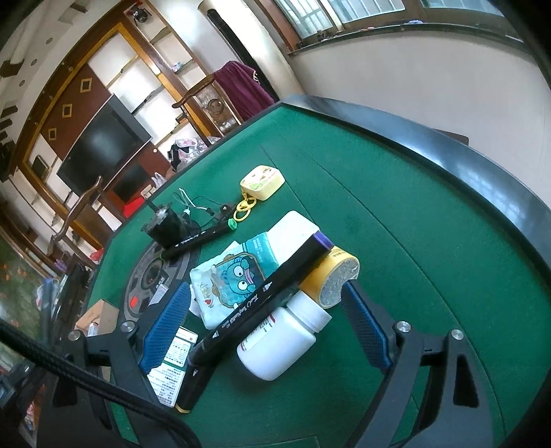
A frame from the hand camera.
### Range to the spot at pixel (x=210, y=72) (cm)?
I'd estimate 158 centimetres.

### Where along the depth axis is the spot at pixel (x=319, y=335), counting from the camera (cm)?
Approximately 13 centimetres.

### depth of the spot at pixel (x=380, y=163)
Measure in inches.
8 inches from the camera.

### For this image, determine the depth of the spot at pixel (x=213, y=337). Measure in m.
Looks like 0.14 metres.

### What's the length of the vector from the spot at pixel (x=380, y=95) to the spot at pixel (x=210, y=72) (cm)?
Around 153 centimetres, point to point.

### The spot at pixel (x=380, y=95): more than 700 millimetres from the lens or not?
Yes.

